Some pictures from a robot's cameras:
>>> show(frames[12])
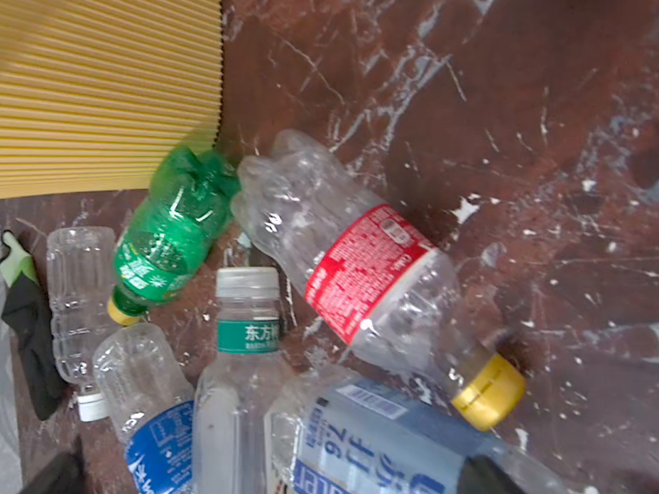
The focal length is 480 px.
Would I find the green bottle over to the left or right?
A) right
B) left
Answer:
B) left
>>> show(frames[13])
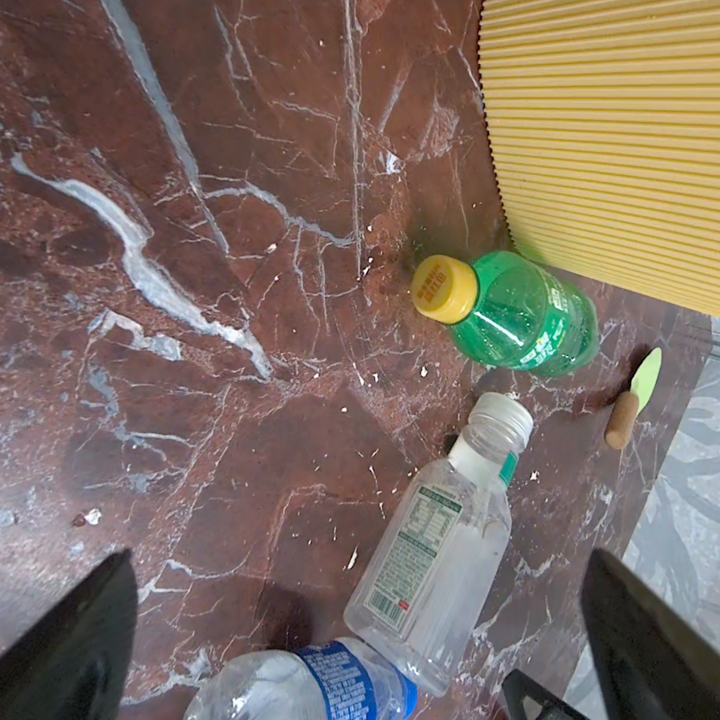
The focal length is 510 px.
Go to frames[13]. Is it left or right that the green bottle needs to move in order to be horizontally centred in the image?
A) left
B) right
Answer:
A) left
